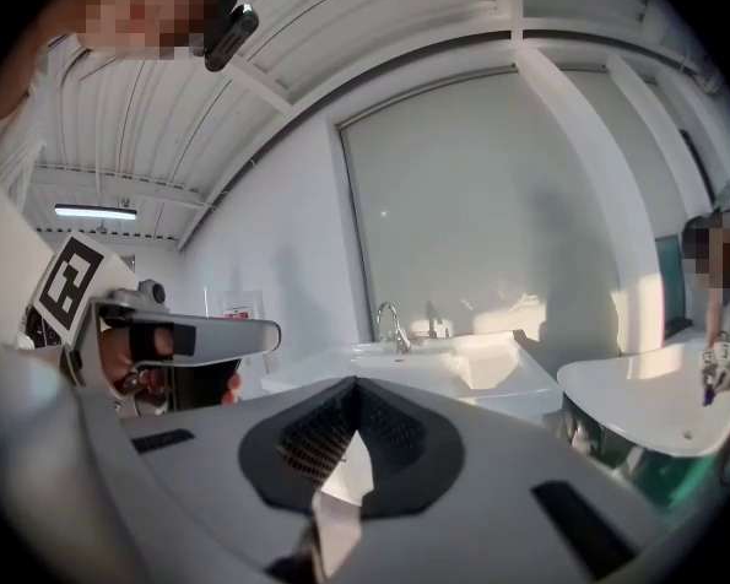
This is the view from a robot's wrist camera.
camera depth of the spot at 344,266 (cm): 100
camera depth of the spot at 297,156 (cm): 118
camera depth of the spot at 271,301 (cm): 132
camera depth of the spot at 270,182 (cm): 133
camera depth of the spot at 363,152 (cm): 109
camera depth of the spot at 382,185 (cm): 104
